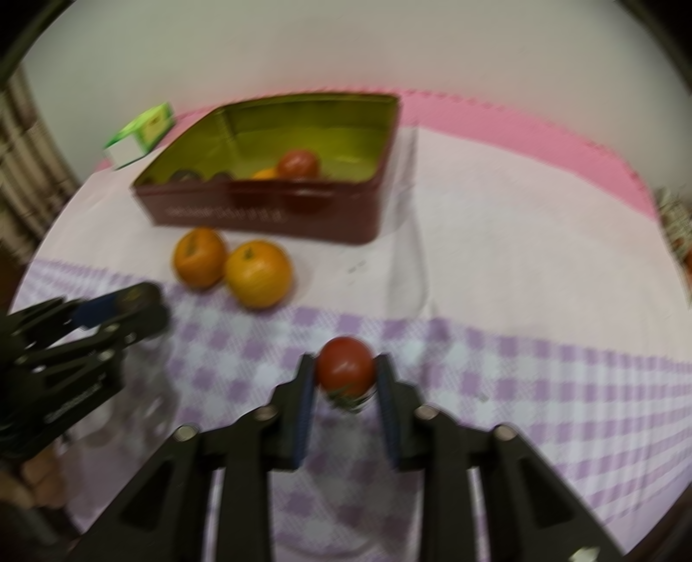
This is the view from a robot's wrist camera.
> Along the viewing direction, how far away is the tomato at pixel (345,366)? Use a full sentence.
The range from the camera to the tomato at pixel (345,366) is 10.7 cm.
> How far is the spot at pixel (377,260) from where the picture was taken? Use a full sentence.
The spot at pixel (377,260) is at a depth of 17.4 cm.
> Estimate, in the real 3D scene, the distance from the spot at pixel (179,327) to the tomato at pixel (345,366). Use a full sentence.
The tomato at pixel (345,366) lies at a distance from the spot at pixel (179,327) of about 12.7 cm.
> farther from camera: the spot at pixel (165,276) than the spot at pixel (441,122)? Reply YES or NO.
NO
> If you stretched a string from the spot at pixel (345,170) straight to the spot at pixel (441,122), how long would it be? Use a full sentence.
As the crow flies, the spot at pixel (345,170) to the spot at pixel (441,122) is 17.3 cm.
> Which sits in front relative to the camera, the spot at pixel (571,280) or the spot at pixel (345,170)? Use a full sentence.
Measured from the camera, the closer of the spot at pixel (571,280) and the spot at pixel (345,170) is the spot at pixel (571,280).
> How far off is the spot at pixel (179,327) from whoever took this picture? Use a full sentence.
In camera coordinates, the spot at pixel (179,327) has a depth of 16.0 cm.
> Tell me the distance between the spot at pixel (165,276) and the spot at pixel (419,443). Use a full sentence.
distance from the spot at pixel (165,276) to the spot at pixel (419,443) is roughly 21.3 cm
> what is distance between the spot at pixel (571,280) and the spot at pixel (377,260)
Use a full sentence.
In the real scene, the spot at pixel (571,280) and the spot at pixel (377,260) are separated by 16.1 cm, point to point.
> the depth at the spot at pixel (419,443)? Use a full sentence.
From the viewpoint of this photo, the spot at pixel (419,443) is 6.9 cm away.
